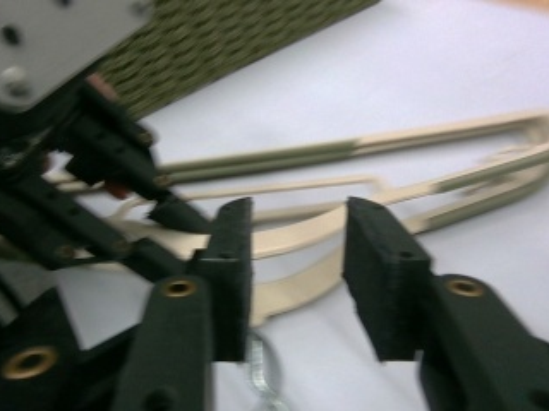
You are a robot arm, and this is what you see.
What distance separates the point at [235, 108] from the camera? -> It's 33.3 cm away.
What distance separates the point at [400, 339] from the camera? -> It's 7.8 cm away.
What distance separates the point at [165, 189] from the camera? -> It's 18.3 cm away.
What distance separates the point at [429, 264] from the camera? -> It's 7.3 cm away.
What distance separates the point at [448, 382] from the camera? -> It's 6.2 cm away.
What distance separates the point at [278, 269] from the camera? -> It's 21.8 cm away.
